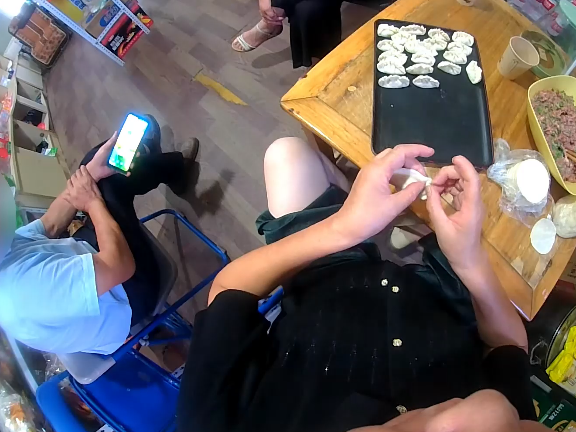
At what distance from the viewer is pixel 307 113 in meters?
0.46

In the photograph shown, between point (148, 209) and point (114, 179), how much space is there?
59.3cm

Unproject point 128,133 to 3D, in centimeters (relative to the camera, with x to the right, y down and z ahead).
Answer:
(-46.9, -22.7, 64.3)

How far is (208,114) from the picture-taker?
124.0 cm

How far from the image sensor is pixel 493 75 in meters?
0.37

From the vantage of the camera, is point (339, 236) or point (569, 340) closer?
point (339, 236)

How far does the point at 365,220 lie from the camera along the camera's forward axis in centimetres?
29.1

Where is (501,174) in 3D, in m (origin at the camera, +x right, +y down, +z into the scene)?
(0.366, -0.075, 0.354)

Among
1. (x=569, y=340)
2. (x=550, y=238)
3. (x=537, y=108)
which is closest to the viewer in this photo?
(x=537, y=108)

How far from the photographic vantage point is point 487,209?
37.6cm

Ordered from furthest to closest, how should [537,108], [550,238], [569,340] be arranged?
[569,340]
[550,238]
[537,108]

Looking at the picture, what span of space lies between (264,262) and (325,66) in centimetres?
38.0

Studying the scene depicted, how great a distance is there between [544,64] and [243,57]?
1325 millimetres

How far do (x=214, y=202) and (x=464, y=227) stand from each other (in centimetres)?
109.8

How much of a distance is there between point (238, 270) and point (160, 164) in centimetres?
76.6

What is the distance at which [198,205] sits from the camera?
1.23 meters

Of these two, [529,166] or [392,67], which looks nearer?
[529,166]

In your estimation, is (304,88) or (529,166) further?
(304,88)

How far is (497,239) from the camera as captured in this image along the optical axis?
14.62 inches

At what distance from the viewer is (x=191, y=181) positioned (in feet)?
3.98

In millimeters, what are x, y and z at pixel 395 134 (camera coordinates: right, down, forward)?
(182, -144, 424)

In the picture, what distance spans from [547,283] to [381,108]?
0.49 m

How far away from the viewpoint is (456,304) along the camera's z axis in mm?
443
